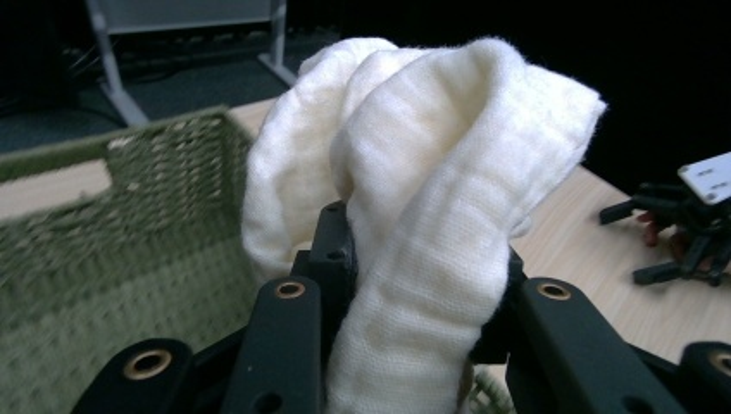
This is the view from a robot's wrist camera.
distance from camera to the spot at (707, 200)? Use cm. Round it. Roughly 37 cm.
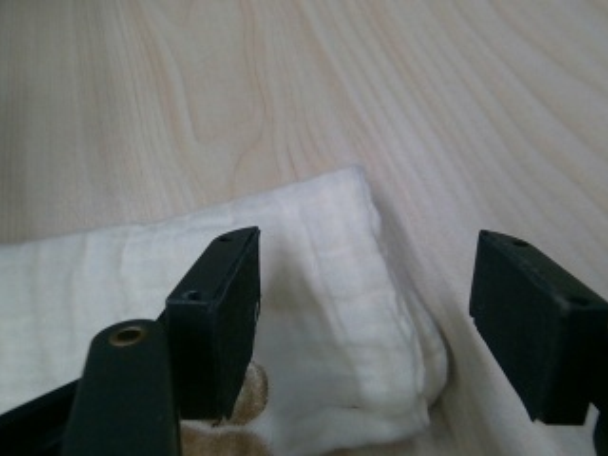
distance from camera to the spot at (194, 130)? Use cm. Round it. Roughly 16 cm.
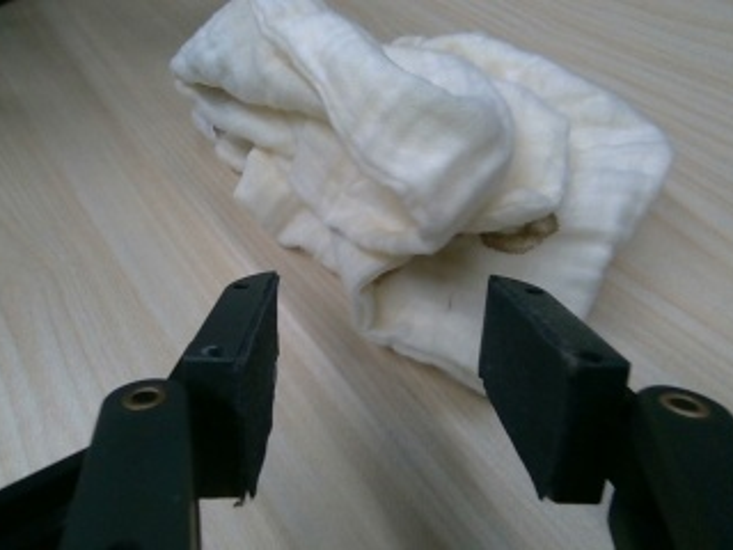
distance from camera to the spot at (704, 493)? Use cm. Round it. Roughly 5 cm.
